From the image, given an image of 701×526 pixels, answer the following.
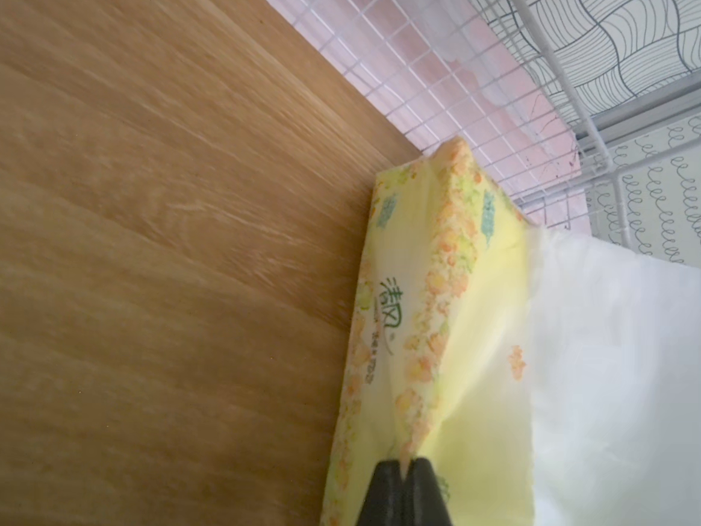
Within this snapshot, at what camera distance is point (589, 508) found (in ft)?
0.414

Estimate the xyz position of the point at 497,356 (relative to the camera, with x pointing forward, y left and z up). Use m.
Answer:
(0.115, -0.043, -0.026)

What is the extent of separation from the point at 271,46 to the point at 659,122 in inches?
20.13

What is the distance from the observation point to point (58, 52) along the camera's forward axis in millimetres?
103

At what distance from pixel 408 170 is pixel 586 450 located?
109 mm

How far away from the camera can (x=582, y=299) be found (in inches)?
5.45

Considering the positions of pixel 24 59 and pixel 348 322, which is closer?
pixel 24 59

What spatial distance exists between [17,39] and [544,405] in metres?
0.164

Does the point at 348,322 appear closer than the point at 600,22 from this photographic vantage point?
Yes

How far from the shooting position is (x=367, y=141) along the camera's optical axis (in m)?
0.170

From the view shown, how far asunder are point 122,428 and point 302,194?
7.9 centimetres

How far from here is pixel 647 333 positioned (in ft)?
0.464

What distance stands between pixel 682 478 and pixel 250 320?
149 millimetres

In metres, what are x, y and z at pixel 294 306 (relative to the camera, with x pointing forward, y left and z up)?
(0.129, 0.016, -0.012)

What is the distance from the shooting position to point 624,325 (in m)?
0.141

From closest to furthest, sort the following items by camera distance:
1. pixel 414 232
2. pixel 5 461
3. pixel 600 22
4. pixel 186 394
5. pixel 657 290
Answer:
pixel 5 461 < pixel 186 394 < pixel 414 232 < pixel 657 290 < pixel 600 22

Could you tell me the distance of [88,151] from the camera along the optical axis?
0.335 feet

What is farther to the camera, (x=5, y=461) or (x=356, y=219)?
(x=356, y=219)

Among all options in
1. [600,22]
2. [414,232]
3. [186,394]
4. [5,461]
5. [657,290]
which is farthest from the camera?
[600,22]

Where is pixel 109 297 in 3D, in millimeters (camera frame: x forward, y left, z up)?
(99, 53, -7)

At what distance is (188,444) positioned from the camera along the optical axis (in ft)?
0.334

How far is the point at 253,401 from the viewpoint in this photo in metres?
0.114

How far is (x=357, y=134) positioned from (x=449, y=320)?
0.300ft
